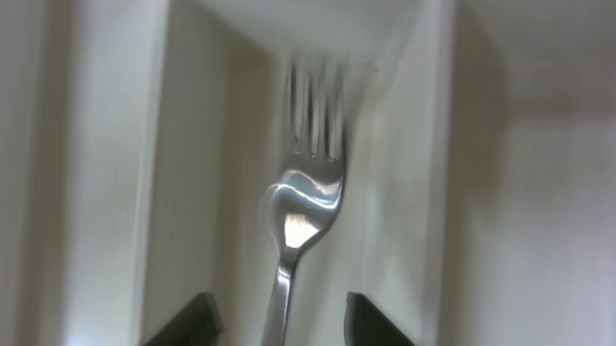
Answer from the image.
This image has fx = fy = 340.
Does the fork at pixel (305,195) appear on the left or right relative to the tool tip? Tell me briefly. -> Right, I think.
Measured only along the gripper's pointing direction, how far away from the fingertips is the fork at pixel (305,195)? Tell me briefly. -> That'd be 76 millimeters.
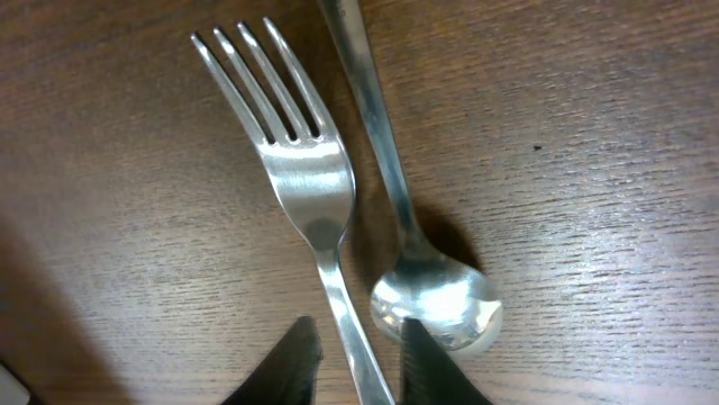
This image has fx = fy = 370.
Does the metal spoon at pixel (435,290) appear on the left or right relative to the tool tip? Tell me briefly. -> Right, I think.
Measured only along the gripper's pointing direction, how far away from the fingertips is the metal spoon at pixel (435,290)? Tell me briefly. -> That'd be 21 millimeters.
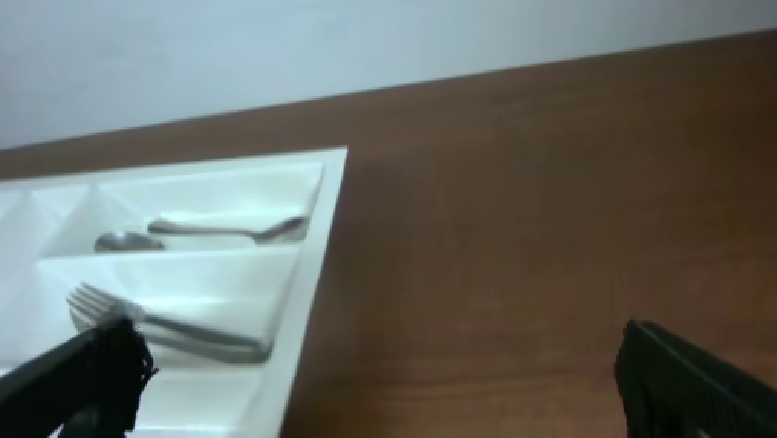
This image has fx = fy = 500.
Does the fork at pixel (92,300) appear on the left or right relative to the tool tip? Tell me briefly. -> Left, I think.
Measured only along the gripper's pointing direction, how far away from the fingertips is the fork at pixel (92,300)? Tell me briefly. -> That'd be 272 millimeters.
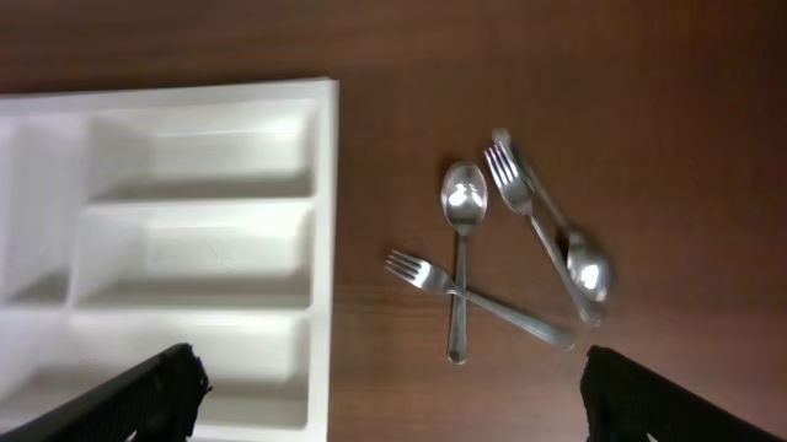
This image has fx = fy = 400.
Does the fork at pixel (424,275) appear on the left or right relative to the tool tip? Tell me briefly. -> Right, I think.
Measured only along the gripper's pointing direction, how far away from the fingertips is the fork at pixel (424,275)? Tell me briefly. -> That'd be 270 millimeters.
